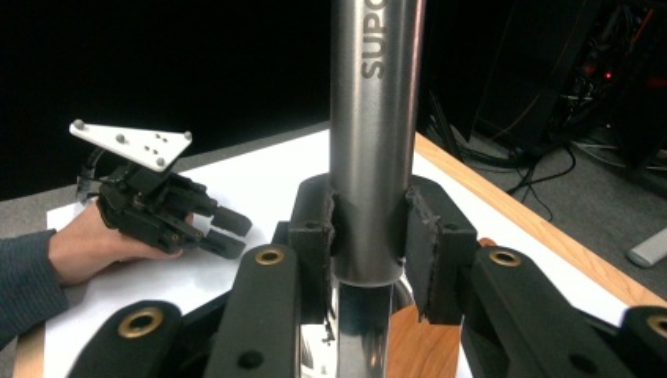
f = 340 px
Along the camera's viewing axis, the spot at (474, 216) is 17.1 inches out.
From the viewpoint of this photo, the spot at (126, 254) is 12.7 inches away.
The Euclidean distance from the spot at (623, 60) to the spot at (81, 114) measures 87.9 inches.
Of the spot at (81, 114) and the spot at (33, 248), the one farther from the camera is the spot at (81, 114).
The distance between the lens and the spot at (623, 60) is 61.7 inches.
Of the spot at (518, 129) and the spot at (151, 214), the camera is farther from the spot at (518, 129).
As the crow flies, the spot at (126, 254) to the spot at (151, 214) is 2.0 inches.
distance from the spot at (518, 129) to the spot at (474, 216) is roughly 50.7 inches
